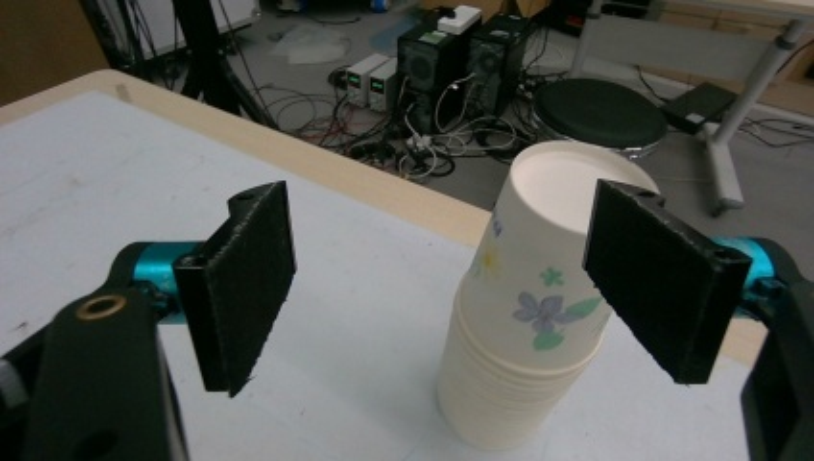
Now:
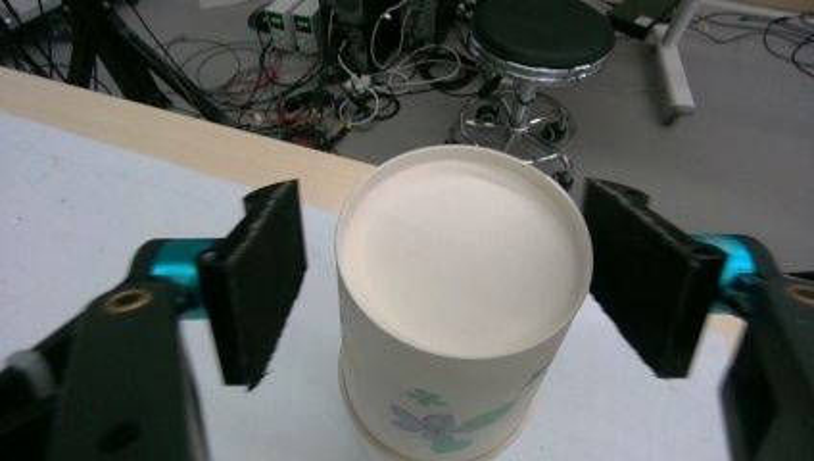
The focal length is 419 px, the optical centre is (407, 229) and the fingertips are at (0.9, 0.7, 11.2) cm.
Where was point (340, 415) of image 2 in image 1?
[418, 378]
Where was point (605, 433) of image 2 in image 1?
[643, 430]
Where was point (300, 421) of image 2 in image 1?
[384, 380]
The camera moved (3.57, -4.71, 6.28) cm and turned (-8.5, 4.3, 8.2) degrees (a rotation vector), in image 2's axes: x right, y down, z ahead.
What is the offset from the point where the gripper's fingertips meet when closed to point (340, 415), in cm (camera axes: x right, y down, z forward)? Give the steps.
Match in image 1: (418, 378)
Lens distortion: small
Corrected for the turn = (418, 378) rotated by (8.5, -4.3, -8.2) degrees = (403, 310)
Parallax in y = 310 - 415 = -105 px
Pixels from centre = 310 - 229 = 81 px
Depth = (focal length · move down - pixels from centre · move ahead) / parallax = (419 · (-4.71) - 81 · 6.28) / (-105) = (-1973.49 - 508.68) / (-105) = -2482.17 / (-105) = 23.6 cm
Right of the camera = (x - centre x) · depth / focal length = (340 - 407) · 23.6 / 419 = -3.8 cm
Down from the camera = (y - centre y) · depth / focal length = (415 - 229) · 23.6 / 419 = 10.5 cm
From the fingertips = (right, down, depth) - fingertips = (-3.8, 10.5, 23.6) - (0.9, 0.7, 11.2) = (-4.7, 9.8, 12.4) cm
Between the fingers? no
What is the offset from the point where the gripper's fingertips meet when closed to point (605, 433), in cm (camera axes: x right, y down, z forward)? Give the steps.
Match in image 1: (643, 430)
Lens distortion: small
Corrected for the turn = (643, 430) rotated by (8.5, -4.3, -8.2) degrees = (612, 323)
Parallax in y = 323 - 433 = -110 px
Pixels from centre = 323 - 229 = 94 px
Depth = (focal length · move down - pixels from centre · move ahead) / parallax = (419 · (-4.71) - 94 · 6.28) / (-110) = (-1973.49 - 590.32) / (-110) = -2563.81 / (-110) = 23.3 cm
Right of the camera ≈ 11.2 cm
Down from the camera ≈ 11.4 cm
From the fingertips = (right, down, depth) - fingertips = (11.2, 11.4, 23.3) - (0.9, 0.7, 11.2) = (10.3, 10.7, 12.1) cm
Between the fingers? no
